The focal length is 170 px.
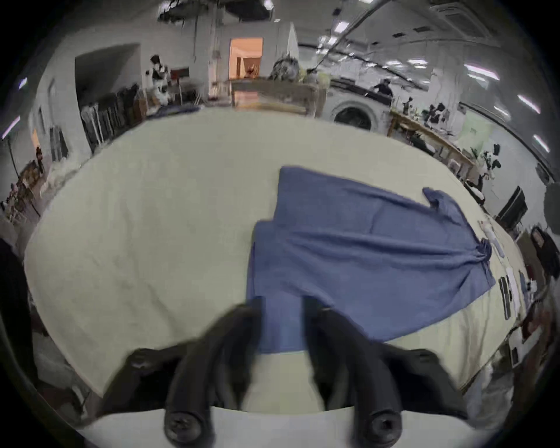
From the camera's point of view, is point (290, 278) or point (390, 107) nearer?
point (290, 278)

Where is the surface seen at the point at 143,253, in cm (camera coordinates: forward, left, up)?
(17.7, 19.0, -4.0)

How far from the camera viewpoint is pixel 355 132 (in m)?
0.676

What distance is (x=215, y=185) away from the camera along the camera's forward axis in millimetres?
284

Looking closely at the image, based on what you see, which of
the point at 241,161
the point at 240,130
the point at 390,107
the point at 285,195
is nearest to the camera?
the point at 285,195

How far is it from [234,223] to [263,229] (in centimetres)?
4.3

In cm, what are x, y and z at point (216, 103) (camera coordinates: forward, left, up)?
(365.0, 180.1, 340.0)

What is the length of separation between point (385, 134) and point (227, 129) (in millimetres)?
1495

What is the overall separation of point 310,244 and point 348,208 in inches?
4.61

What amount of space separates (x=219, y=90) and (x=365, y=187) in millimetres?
6600

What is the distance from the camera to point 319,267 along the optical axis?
8.19 inches

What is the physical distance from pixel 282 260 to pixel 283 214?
8.0 cm

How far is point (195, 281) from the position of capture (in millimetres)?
172

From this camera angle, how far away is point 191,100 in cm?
359.8

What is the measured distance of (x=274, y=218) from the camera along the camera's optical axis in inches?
9.88

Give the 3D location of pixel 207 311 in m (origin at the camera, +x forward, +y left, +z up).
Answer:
(0.154, 0.079, -0.094)

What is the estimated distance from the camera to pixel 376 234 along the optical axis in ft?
0.824

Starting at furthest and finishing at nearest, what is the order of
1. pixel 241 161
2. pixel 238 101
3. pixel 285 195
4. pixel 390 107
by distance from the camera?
pixel 238 101
pixel 390 107
pixel 241 161
pixel 285 195

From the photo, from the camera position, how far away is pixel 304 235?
9.35 inches

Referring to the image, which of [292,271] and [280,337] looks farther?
[292,271]

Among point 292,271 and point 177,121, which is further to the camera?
point 177,121

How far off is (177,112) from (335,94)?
115.8cm

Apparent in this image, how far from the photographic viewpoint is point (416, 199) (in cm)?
36.0
